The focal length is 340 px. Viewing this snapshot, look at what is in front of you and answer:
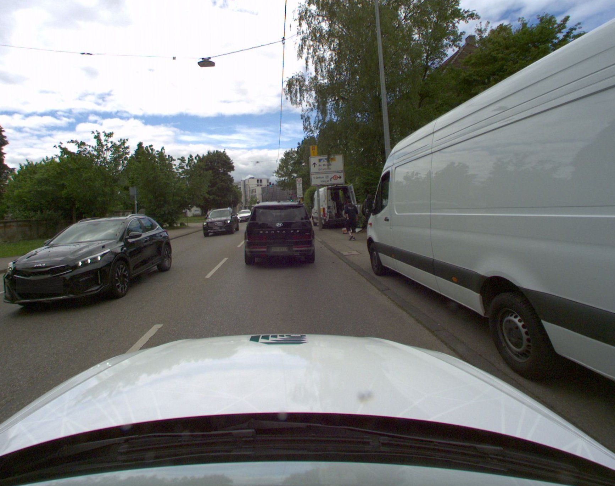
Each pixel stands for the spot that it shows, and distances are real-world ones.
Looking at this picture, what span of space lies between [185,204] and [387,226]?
94.8ft

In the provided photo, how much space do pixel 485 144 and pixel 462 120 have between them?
579 millimetres

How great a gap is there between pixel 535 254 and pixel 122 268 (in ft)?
19.9

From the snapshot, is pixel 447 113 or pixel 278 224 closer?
pixel 447 113

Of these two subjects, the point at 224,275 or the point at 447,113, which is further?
the point at 224,275

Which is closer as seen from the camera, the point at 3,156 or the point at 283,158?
the point at 3,156

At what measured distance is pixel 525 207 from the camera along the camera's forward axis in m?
2.90

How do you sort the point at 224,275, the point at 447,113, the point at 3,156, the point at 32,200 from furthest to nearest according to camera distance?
1. the point at 3,156
2. the point at 32,200
3. the point at 224,275
4. the point at 447,113

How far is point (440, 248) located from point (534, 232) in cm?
158

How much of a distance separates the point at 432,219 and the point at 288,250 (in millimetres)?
4611

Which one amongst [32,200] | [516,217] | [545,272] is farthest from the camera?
[32,200]

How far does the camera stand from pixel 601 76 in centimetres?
221

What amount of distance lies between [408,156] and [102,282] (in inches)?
217

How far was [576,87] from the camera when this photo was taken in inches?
93.9

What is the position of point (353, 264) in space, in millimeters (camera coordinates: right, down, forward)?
(1115, 499, 8954)

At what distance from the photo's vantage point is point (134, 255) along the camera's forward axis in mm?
6624

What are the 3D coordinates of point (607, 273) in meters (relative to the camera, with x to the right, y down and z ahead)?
(1.77, 0.16, 2.28)

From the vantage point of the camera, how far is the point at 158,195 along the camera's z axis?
28.9 metres

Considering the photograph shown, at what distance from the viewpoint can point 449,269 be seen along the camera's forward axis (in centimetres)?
425

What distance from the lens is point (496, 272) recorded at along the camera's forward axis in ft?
10.9

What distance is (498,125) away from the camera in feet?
10.4

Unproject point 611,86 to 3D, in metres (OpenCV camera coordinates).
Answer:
(1.80, -0.93, 2.15)

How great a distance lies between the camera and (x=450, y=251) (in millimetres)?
4153
